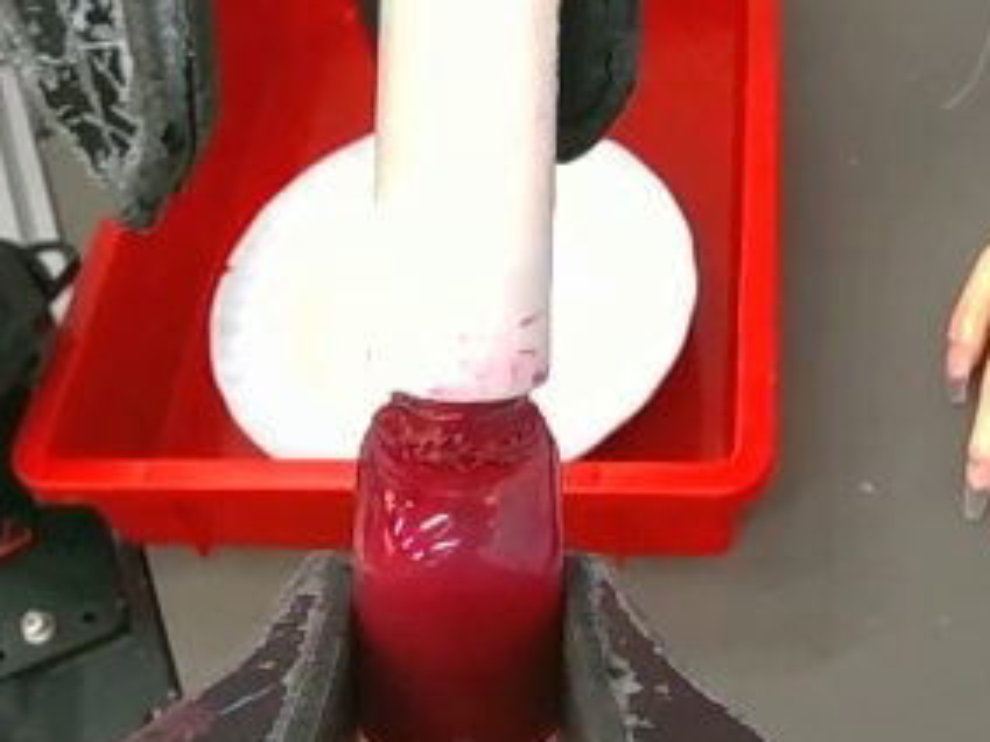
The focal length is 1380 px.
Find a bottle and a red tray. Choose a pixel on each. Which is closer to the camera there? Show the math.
Bottle: at (460, 512), depth ~ 11.9 cm
Red tray: at (687, 467), depth ~ 48.0 cm
Depths: 11.9 < 48.0
Closer to the camera: bottle
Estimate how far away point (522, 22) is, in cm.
11.1
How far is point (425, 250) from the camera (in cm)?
11.6
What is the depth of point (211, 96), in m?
0.103
